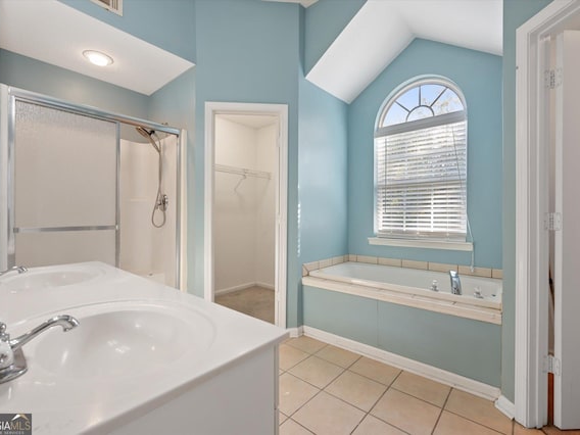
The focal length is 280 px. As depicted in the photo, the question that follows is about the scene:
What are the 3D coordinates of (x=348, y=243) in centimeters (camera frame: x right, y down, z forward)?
(71, 31, 338)

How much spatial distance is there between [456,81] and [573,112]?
1465 mm

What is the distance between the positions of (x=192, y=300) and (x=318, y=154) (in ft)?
7.06

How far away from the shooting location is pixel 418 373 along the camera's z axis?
1.99 meters

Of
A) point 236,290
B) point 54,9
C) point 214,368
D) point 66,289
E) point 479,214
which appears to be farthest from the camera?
point 236,290

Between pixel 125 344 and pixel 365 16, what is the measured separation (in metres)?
2.83

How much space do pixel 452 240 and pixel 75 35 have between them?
3.67m

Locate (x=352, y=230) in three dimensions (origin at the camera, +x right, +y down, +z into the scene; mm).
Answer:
(751, 152, 3346)

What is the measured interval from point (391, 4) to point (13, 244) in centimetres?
335

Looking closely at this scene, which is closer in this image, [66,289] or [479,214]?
[66,289]

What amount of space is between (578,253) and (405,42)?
2.45 m

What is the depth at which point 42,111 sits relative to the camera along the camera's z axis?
2.06 metres

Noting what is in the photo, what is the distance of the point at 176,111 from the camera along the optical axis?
2.85 meters

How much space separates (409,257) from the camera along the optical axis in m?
2.93

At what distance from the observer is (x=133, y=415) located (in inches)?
19.0

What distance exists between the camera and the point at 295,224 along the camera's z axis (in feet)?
8.57

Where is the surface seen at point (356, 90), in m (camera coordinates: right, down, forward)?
(0.76, -1.45, 3.20)

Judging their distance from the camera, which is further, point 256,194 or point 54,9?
point 256,194

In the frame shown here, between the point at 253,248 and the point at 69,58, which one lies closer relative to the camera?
the point at 69,58

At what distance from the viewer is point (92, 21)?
6.81 ft

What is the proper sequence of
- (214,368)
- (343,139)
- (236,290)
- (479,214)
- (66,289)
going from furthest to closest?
1. (236,290)
2. (343,139)
3. (479,214)
4. (66,289)
5. (214,368)

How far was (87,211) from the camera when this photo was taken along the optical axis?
2.34 metres

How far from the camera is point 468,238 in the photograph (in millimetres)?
2617
